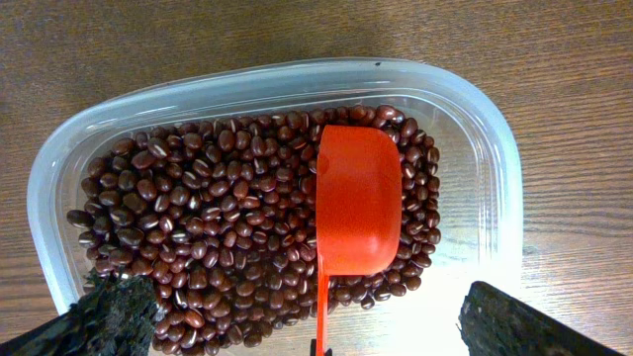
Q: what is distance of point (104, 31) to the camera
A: 16.2 cm
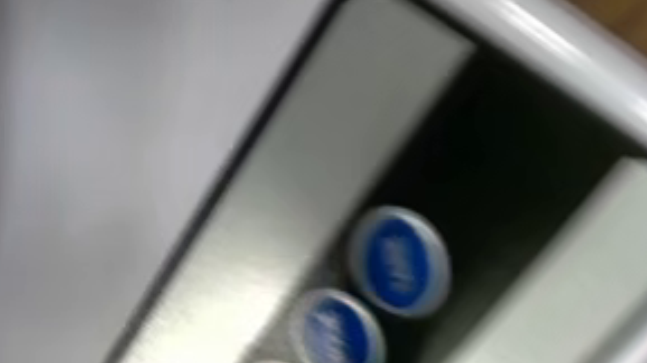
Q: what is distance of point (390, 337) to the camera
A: 9.5 cm
